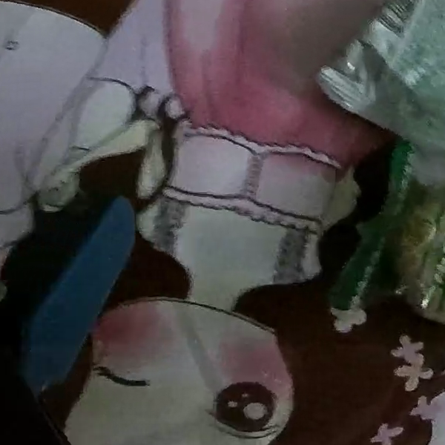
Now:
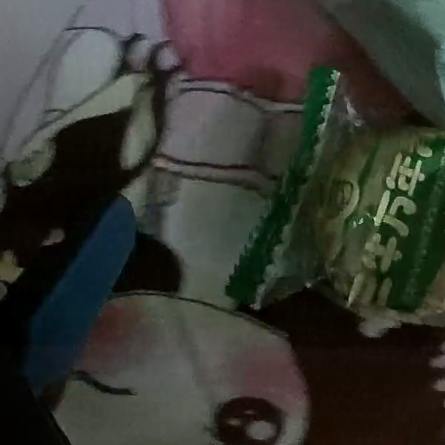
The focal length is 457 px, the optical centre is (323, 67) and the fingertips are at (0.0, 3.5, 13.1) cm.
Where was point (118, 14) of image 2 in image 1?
[131, 69]
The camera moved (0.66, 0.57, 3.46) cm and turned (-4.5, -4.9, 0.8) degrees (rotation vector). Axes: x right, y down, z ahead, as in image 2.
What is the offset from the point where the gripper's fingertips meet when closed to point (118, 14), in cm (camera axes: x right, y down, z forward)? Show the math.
Match in image 1: (131, 69)
Lens distortion: noticeable, but triangulation still works here
Without the rotation = (131, 69) rotated by (4.5, 4.9, -0.8) degrees = (175, 36)
Parallax in x = 175 - 118 = 57 px
Pixels from centre = 175 - 323 = -148 px
Depth = (focal length * move right - pixels from centre * move ahead) / parallax = (457 * 0.66 - (-148) * 3.46) / 57 = (301.62 - (-512.08)) / 57 = 813.7 / 57 = 14.3 cm
Right of the camera ~ -7.0 cm
Down from the camera ~ -1.8 cm
Offset = (right, down, depth) - fingertips = (-7.0, -1.8, 14.3) - (0.0, 3.5, 13.1) = (-7.0, -5.3, 1.2) cm
Between the fingers? no
